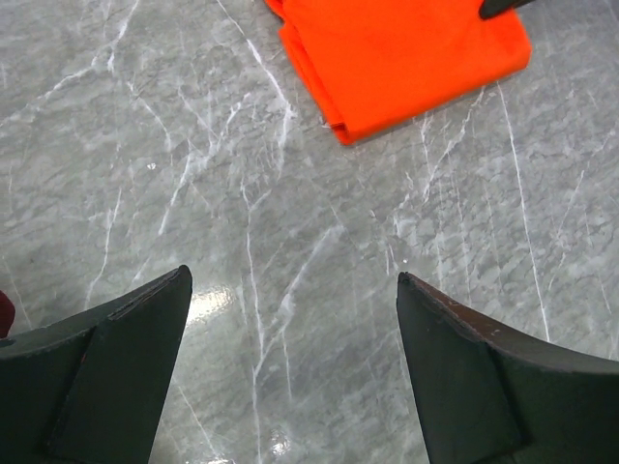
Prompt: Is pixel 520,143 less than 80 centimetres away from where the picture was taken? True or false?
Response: True.

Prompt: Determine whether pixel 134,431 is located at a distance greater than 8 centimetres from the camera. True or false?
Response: True.

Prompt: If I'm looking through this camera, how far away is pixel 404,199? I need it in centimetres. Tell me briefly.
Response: The z-distance from the camera to pixel 404,199 is 38.3 centimetres.

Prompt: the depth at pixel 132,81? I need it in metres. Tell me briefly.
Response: Seen from the camera, pixel 132,81 lies at a depth of 0.371 metres.

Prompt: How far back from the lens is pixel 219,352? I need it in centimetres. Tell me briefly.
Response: Along the camera's viewing axis, pixel 219,352 is 32.2 centimetres out.

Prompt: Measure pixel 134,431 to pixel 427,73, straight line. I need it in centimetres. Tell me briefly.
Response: The segment joining pixel 134,431 and pixel 427,73 has a length of 39.9 centimetres.

